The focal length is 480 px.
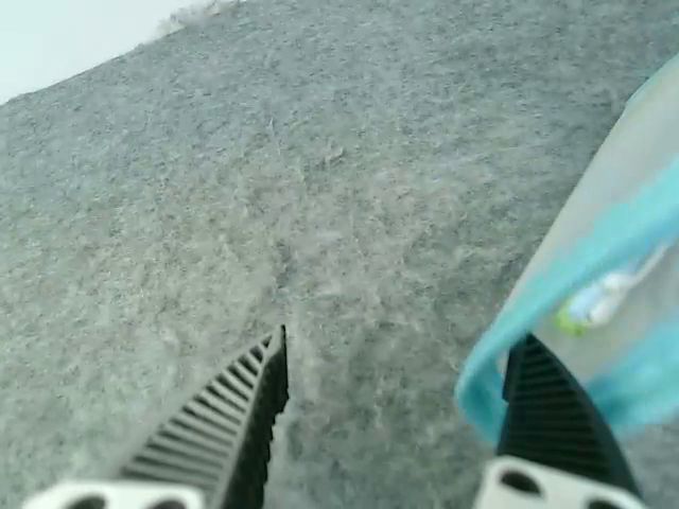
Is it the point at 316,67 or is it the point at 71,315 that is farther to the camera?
the point at 316,67

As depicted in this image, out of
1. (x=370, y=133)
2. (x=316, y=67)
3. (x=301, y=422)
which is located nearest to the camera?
(x=301, y=422)

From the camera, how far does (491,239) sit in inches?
8.92

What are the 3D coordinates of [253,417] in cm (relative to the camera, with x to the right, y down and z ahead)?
(-1.6, 3.1, 9.2)

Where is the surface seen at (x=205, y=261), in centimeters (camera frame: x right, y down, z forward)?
(-7.1, 0.3, 25.8)

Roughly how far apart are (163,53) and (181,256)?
22.8cm

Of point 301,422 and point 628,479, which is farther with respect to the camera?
point 301,422

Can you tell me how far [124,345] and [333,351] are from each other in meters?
0.107

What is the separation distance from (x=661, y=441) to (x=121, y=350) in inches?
9.02

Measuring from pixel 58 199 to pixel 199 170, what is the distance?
9.9 centimetres

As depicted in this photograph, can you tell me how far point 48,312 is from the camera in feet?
0.856

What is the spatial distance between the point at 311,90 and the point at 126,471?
0.292 metres

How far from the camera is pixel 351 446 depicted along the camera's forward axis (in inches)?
7.28

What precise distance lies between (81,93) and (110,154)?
10.0cm

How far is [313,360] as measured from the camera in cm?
21.0

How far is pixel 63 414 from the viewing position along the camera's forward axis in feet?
0.727

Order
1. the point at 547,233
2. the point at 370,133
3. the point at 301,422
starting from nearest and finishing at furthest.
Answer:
the point at 301,422 → the point at 547,233 → the point at 370,133

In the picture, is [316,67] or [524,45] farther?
[316,67]

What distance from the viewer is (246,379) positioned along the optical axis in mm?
101

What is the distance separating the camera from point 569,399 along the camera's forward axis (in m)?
0.092

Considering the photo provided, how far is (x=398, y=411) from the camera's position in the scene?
18.9 centimetres

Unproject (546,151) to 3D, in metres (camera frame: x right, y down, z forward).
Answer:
(0.110, -0.055, 0.251)

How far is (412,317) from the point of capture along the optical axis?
0.211m
